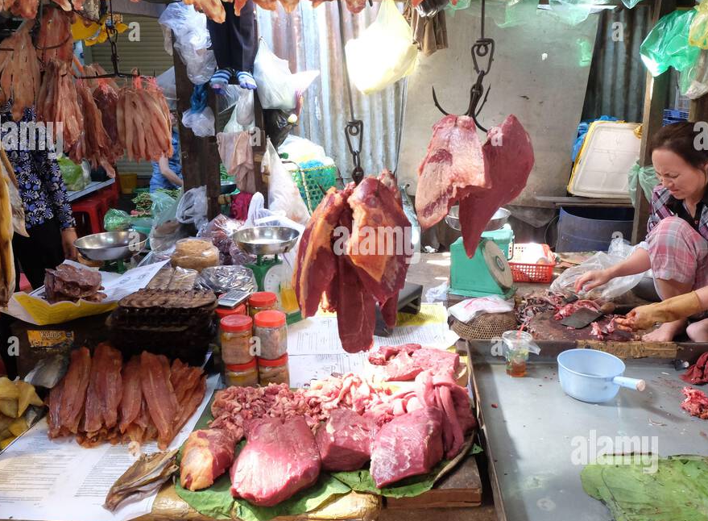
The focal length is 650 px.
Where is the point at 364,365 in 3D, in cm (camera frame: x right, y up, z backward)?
(6, -59, -362)

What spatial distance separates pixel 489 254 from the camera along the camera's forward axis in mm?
4286

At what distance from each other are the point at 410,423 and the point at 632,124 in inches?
209

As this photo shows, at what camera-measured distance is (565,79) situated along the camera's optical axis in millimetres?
7272

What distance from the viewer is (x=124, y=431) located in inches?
124

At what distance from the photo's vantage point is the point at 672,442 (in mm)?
2816

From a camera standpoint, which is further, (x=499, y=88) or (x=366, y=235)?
(x=499, y=88)

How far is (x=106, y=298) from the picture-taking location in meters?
4.02

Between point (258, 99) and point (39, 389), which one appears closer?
point (39, 389)

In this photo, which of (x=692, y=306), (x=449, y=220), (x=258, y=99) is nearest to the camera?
(x=692, y=306)

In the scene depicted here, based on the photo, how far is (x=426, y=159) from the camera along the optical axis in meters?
2.55

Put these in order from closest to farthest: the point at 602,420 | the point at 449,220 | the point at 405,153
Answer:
1. the point at 602,420
2. the point at 449,220
3. the point at 405,153

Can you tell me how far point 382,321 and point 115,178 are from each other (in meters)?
7.49

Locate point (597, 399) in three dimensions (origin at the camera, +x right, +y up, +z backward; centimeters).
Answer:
(119, -68, -311)

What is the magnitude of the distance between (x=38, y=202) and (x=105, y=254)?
59 cm

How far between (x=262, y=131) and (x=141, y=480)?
4.30 meters

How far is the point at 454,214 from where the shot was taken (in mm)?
5506

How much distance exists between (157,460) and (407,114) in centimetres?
557

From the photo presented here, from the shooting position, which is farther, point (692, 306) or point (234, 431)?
point (692, 306)

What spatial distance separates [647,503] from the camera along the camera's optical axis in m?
2.41

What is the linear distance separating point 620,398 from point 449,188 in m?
1.54

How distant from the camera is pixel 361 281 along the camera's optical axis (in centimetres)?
261

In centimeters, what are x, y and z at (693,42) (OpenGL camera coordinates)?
(258, 165, -487)
